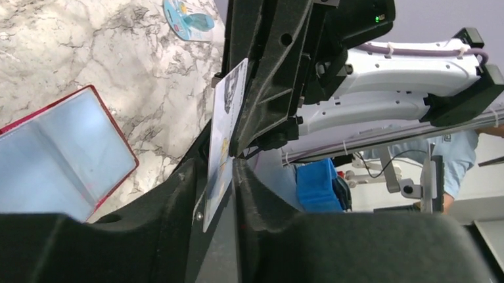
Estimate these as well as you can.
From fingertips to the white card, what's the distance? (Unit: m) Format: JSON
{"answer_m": 0.009}
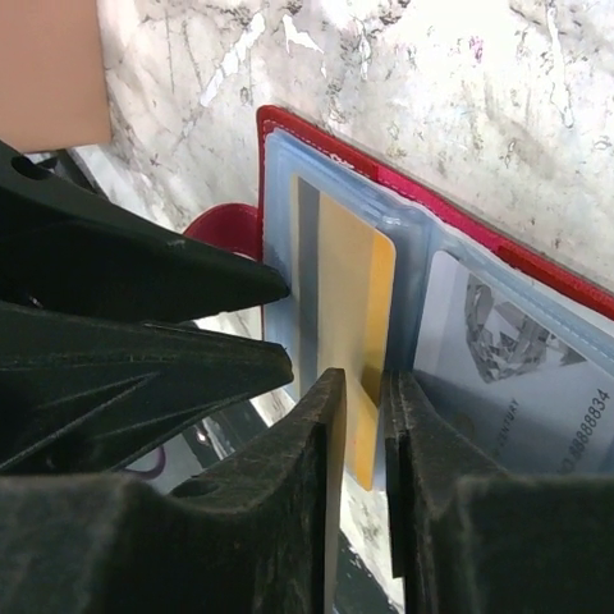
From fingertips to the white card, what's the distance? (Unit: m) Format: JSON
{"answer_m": 0.046}
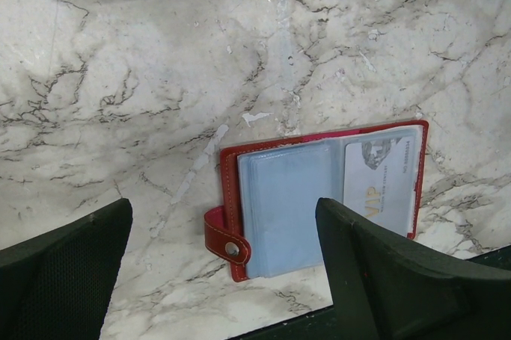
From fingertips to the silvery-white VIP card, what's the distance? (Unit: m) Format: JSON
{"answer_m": 0.142}
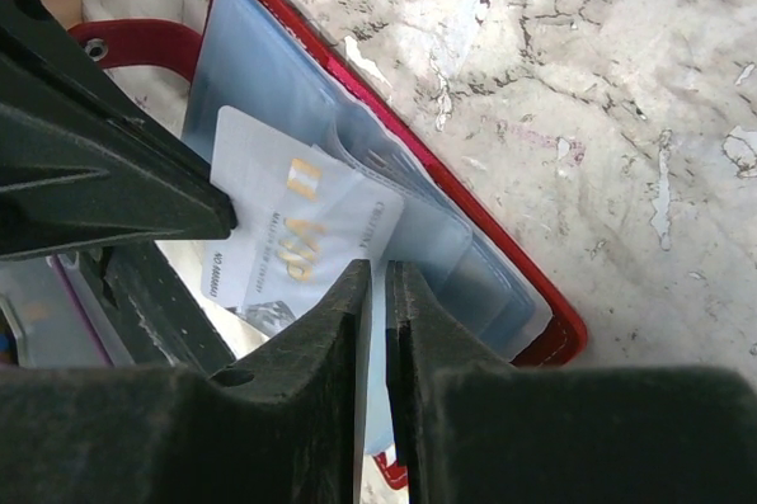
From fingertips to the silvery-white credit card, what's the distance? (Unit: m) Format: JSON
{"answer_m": 0.025}
